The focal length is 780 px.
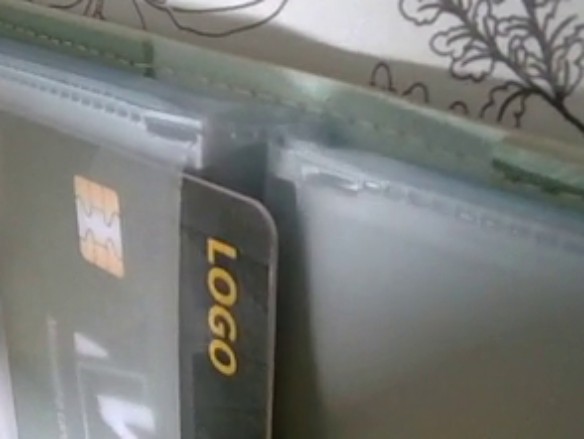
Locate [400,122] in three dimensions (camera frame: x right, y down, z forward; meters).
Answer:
(0.010, -0.009, 0.073)

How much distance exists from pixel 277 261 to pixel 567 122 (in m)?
0.030

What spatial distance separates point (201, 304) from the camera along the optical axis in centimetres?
8.6

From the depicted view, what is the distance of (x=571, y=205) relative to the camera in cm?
6.3

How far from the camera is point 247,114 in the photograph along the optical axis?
0.081 m

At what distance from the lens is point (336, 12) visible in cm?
7.5

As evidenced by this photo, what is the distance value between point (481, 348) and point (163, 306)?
0.039m

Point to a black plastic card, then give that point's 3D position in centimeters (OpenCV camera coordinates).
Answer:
[223,306], at (-0.7, 0.9, 8.4)

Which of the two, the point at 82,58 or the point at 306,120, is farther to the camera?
the point at 82,58

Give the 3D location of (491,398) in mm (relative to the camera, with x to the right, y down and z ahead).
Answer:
(18, 16, 70)

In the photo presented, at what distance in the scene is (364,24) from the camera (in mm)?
73

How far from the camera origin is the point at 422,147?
0.071 meters

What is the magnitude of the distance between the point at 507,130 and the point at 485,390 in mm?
23

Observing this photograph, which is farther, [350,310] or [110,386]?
[110,386]

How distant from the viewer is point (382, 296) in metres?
0.074

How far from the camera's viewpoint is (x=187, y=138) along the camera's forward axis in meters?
0.082
